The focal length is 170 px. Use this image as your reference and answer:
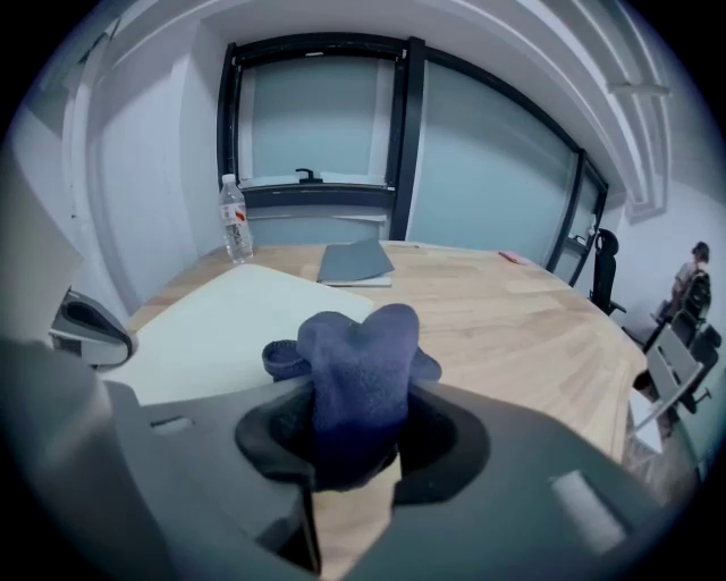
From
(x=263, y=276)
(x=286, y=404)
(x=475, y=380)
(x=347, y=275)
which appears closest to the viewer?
(x=286, y=404)

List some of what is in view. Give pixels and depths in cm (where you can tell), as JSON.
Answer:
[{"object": "cloth", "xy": [356, 359], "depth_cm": 8.6}, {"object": "board", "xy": [227, 323]}]

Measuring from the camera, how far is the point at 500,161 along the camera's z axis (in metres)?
0.752

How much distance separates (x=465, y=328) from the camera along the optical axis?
251 mm

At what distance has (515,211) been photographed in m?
0.931

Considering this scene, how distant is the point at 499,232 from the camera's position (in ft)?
3.307

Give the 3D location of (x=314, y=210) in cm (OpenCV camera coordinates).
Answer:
(-26.0, -42.6, 84.7)

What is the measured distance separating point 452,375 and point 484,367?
0.181ft

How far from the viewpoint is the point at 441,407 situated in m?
0.065

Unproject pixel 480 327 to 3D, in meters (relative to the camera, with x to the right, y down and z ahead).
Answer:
(0.197, 0.062, 0.254)

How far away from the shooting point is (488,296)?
339 mm

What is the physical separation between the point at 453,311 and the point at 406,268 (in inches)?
6.90

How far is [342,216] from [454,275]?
2.261 ft

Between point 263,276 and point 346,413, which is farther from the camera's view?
point 263,276

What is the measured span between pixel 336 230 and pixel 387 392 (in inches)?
37.55

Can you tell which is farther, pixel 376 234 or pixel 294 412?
pixel 376 234

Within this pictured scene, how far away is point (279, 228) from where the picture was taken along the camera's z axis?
88.1 cm

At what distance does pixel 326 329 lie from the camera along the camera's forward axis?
10.5 cm
